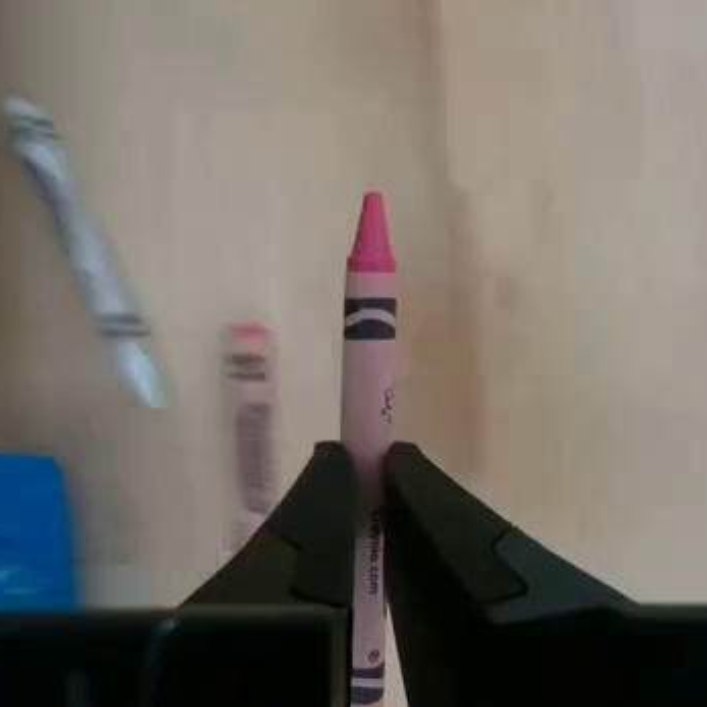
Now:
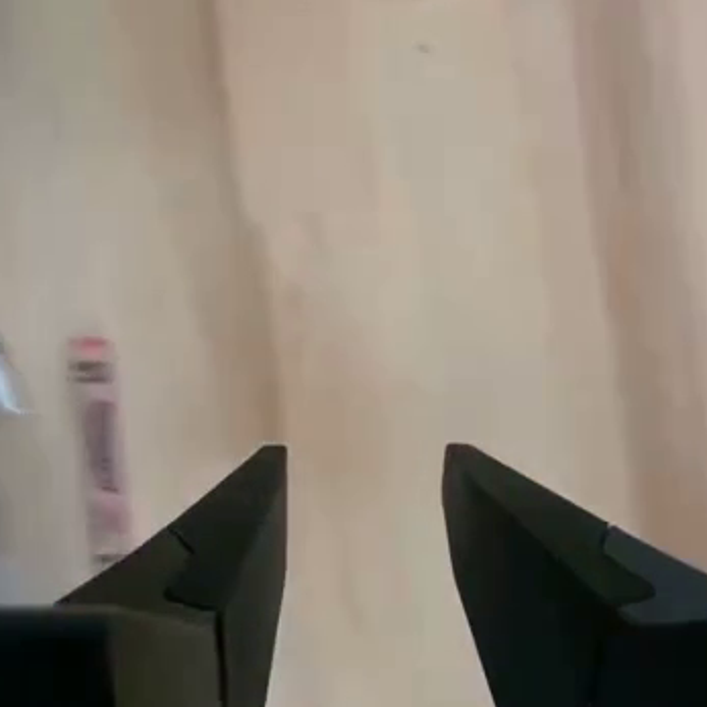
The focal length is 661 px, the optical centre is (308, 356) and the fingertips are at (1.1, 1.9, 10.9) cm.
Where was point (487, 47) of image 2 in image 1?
out of view
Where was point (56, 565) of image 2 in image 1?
[187, 572]
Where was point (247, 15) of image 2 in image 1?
out of view
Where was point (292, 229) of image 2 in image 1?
[504, 198]
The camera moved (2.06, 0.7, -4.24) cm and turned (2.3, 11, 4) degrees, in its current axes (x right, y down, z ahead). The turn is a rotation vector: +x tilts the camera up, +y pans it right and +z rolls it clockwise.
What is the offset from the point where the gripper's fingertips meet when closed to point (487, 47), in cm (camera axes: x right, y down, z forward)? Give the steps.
In image 1: out of view, so can't triangulate
Depth by eye ~ 21.4 cm
Right of the camera = (x - centre x) * depth / focal length = (487 - 308) * 21.4 / 661 = 5.8 cm
Down from the camera = (y - centre y) * depth / focal length = (47 - 356) * 21.4 / 661 = -10.0 cm
Offset = (right, down, depth) - fingertips = (5.8, -10.0, 21.4) - (1.1, 1.9, 10.9) = (4.7, -11.9, 10.5) cm
Would closing now pinch that exact spot? no
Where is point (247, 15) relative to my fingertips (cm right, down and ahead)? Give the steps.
In image 1: out of view, so can't triangulate
Depth by eye ~ 21.3 cm
Right of the camera = (x - centre x) * depth / focal length = (247 - 308) * 21.3 / 661 = -2.0 cm
Down from the camera = (y - centre y) * depth / focal length = (15 - 356) * 21.3 / 661 = -11.0 cm
Offset = (right, down, depth) - fingertips = (-2.0, -11.0, 21.3) - (1.1, 1.9, 10.9) = (-3.1, -12.9, 10.4) cm
Would closing now pinch that exact spot? no
